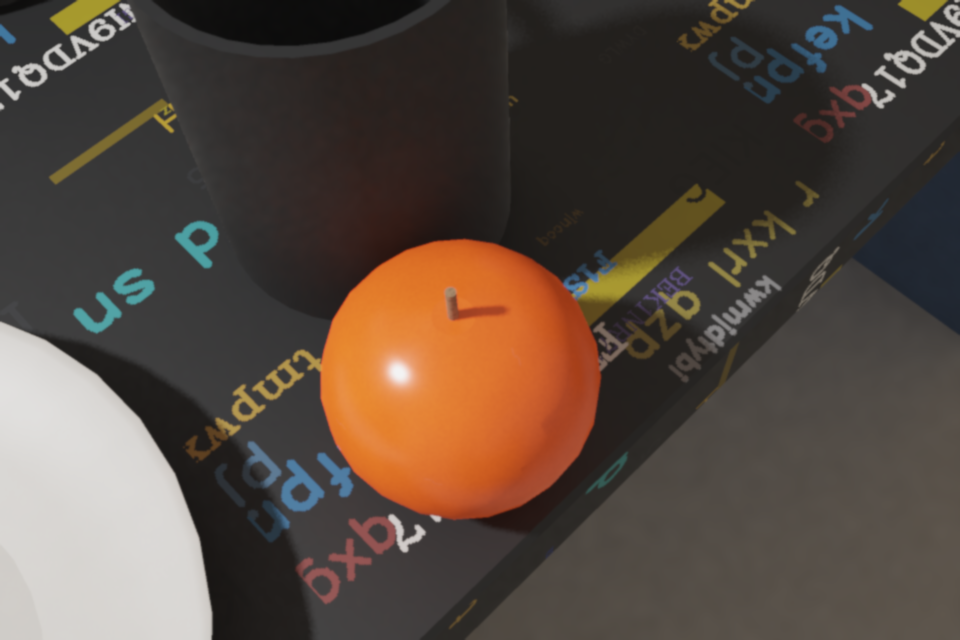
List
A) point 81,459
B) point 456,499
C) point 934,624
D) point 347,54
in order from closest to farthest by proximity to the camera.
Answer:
point 347,54 → point 456,499 → point 81,459 → point 934,624

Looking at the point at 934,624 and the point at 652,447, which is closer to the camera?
the point at 652,447

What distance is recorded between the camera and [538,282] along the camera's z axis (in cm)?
25.2

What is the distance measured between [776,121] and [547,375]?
0.144 m

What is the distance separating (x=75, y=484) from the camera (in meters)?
0.276

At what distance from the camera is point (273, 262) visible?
293 millimetres

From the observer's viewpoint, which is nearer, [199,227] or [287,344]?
[287,344]

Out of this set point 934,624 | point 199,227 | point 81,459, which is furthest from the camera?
point 934,624

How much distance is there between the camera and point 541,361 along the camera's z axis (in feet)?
0.790

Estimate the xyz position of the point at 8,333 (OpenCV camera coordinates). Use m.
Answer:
(-0.121, 0.003, 0.287)

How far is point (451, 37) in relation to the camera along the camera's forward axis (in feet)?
0.761

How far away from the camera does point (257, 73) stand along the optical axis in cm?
22.3

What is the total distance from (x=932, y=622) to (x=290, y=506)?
848 millimetres

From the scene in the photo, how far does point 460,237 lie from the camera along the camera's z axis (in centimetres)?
29.4

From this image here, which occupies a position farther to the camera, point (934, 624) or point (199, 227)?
point (934, 624)

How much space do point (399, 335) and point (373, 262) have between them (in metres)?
0.048

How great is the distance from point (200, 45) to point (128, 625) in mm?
133

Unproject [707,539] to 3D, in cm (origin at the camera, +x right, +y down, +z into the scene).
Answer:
(20.7, 20.0, 101.9)

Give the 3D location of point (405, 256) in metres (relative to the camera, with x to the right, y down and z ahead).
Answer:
(-0.017, -0.015, 0.258)

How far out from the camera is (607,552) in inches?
40.02

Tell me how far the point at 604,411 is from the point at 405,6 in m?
0.126

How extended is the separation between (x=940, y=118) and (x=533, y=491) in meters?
0.182

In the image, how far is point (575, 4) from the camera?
36.6cm
